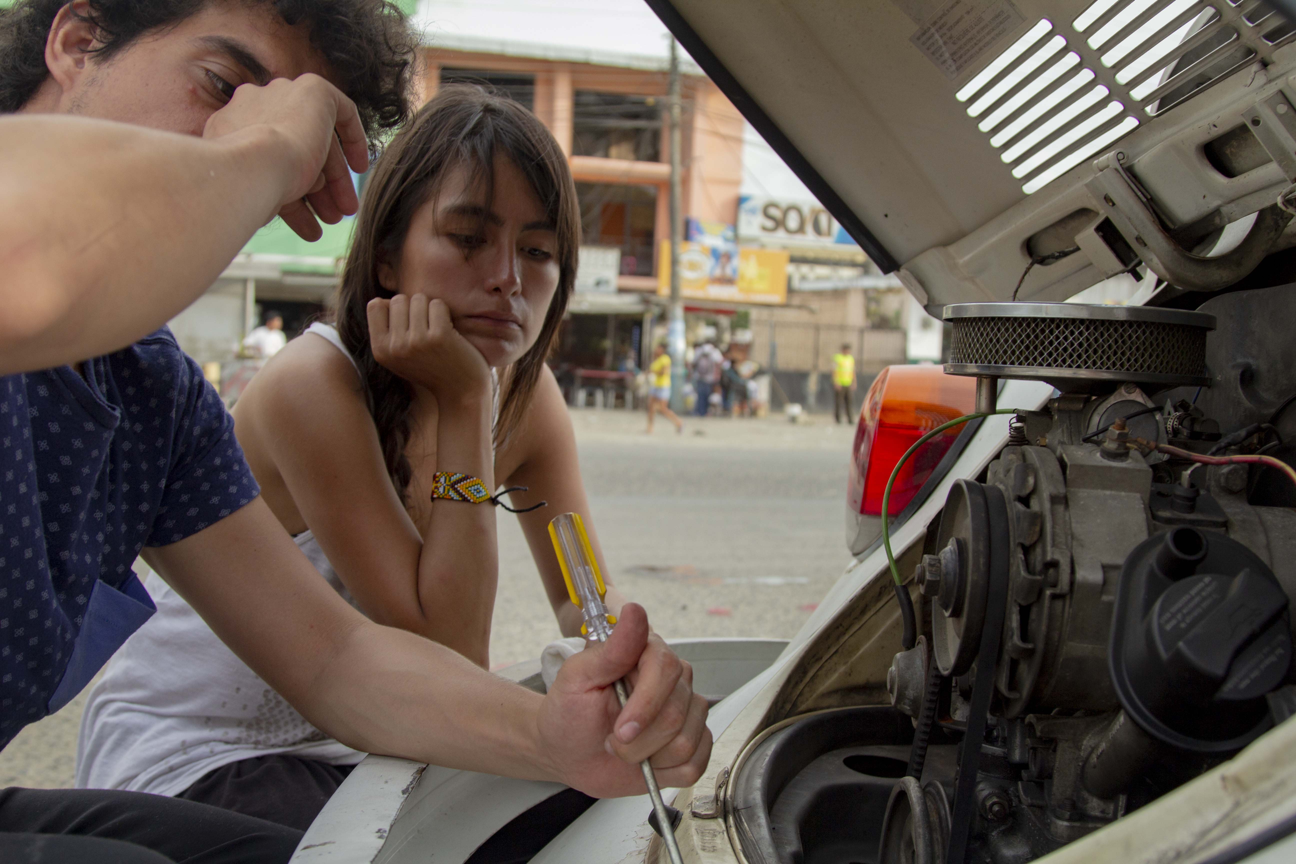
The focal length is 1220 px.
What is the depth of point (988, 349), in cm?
79.7
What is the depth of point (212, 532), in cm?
99.7
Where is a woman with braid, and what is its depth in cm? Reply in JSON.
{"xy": [382, 459], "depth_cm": 120.8}
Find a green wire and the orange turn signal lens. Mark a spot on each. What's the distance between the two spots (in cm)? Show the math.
Green wire: pixel (901, 465), depth: about 87.5 cm
Orange turn signal lens: pixel (900, 429), depth: about 110.7 cm
Gap across the image: about 5.4 cm
Depth gap = 110.7 - 87.5 = 23.2 cm
Straight-line distance = sqrt(gap across the image^2 + depth gap^2) = sqrt(5.4^2 + 23.2^2) = 23.8 cm
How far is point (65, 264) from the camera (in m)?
0.600
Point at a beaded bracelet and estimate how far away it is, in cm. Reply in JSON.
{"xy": [473, 491], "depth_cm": 121.0}
